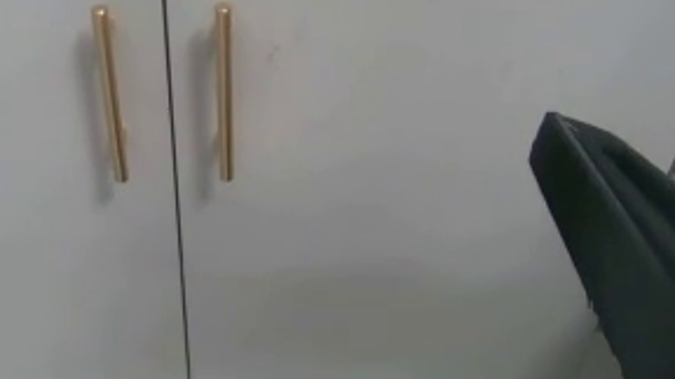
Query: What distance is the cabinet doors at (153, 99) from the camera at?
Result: About 566 mm
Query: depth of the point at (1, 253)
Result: About 650 mm
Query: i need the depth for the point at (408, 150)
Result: About 642 mm
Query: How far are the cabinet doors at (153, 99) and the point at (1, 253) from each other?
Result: About 223 mm
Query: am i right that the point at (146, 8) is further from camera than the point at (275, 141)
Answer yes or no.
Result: No
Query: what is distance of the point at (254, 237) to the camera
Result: About 686 mm
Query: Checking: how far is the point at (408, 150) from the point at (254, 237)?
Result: About 157 mm
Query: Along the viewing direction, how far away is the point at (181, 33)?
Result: About 532 mm
